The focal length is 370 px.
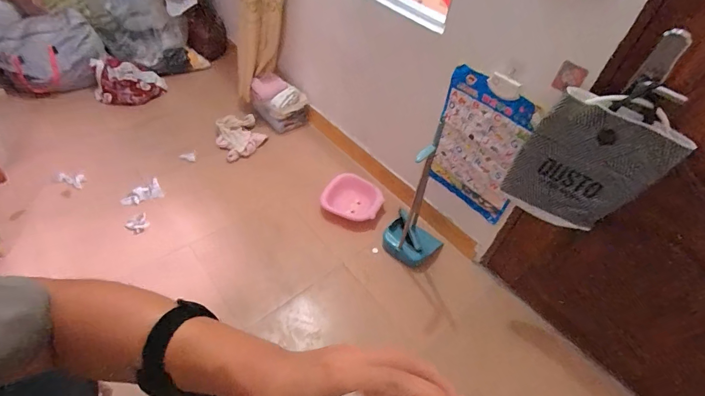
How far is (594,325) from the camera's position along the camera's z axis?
1405mm

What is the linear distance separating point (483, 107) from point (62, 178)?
2.080 meters

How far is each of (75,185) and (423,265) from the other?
1827 mm

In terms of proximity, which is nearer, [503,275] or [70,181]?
[503,275]

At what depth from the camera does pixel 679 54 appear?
876 mm

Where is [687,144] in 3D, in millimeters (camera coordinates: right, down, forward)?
(824, -131, 909)

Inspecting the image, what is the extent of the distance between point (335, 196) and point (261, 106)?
2.653ft

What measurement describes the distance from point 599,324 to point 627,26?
1046mm

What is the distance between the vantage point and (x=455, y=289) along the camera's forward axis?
173.3cm

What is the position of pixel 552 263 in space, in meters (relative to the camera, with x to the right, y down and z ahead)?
(0.802, 0.262, 1.482)

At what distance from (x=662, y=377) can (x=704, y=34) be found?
3.555 feet

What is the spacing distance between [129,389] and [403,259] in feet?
3.624

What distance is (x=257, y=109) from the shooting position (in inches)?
90.93

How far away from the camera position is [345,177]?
1950mm

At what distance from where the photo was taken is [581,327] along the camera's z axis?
4.734 feet

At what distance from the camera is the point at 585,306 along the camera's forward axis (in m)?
1.424

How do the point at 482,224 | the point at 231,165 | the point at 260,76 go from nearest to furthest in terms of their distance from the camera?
the point at 482,224 → the point at 231,165 → the point at 260,76

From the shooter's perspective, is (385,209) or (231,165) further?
(231,165)

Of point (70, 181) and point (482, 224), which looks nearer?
point (482, 224)

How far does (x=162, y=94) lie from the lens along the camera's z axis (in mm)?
2553

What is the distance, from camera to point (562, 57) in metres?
1.094

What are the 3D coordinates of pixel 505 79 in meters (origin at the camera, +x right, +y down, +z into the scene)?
(0.511, -0.396, 1.236)

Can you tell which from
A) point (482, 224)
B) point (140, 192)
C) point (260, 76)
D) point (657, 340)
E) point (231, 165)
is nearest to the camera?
point (657, 340)
